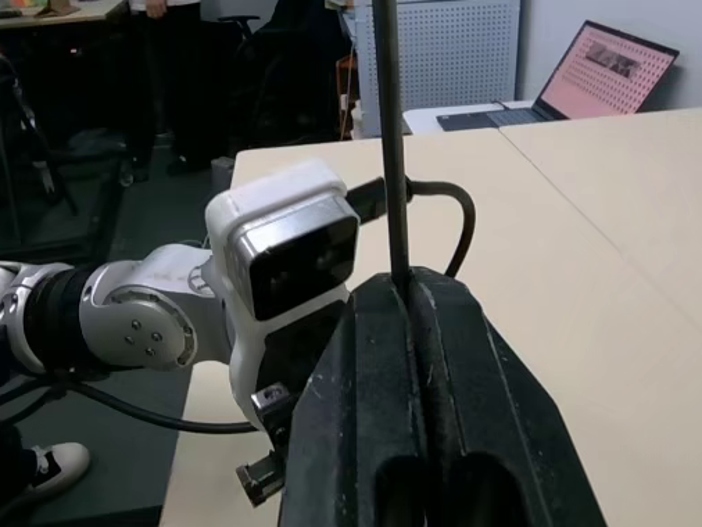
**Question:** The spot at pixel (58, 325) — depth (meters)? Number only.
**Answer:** 0.276

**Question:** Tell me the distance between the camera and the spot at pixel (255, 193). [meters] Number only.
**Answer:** 0.184

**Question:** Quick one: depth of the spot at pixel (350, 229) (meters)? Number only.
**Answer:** 0.184

